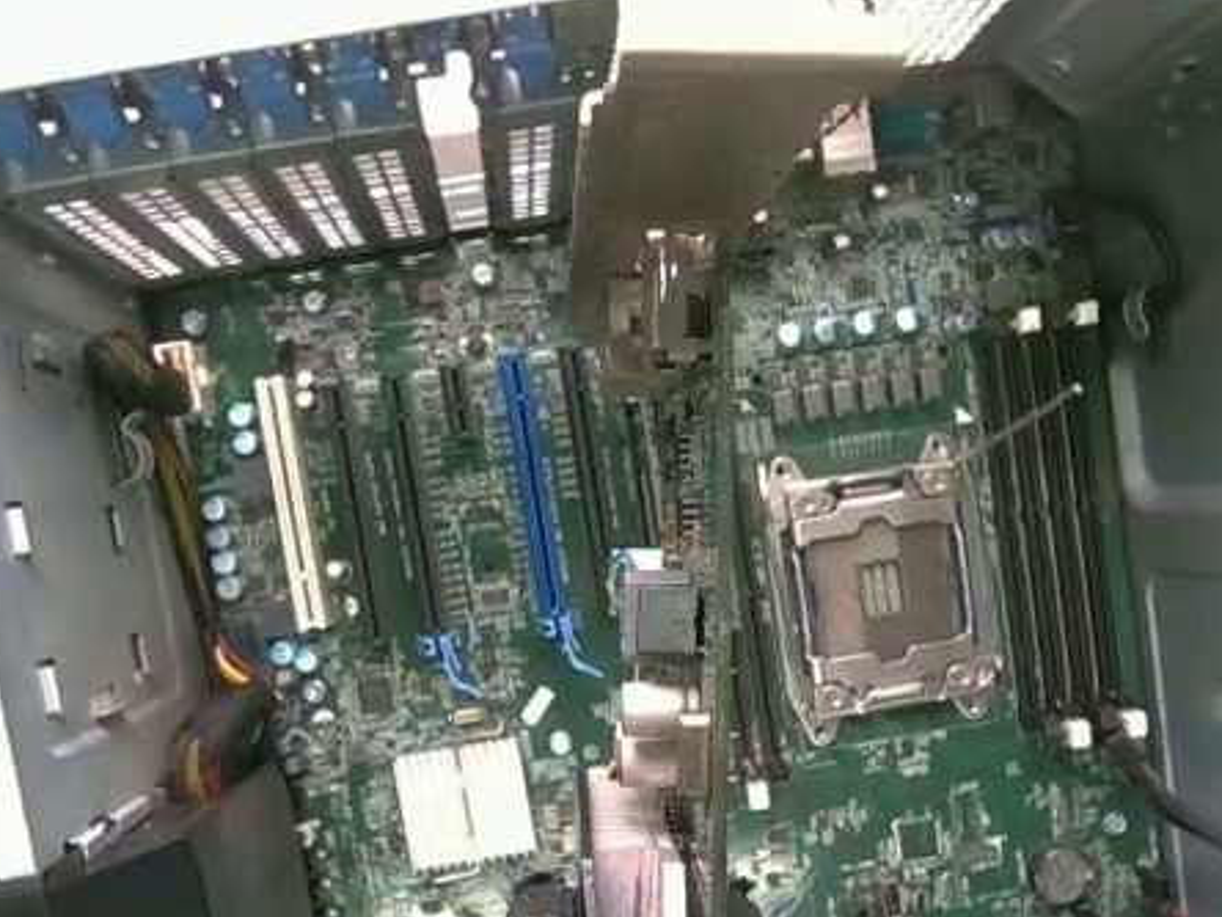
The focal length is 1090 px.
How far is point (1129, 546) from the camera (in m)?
0.388
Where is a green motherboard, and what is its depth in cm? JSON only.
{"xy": [472, 494], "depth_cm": 37.7}
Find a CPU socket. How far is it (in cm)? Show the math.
Position in the image: (876, 554)
Opposite edges: (863, 475), (899, 707)
Apparent span = sqrt((899 - 863)**2 + (707 - 475)**2) = 235 px
Real span ~ 8.3 cm
Depth = focal length * real span / apparent span = 1090 * 8.3 / 235 = 38.5 cm
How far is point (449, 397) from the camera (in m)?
0.367
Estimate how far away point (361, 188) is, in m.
0.304
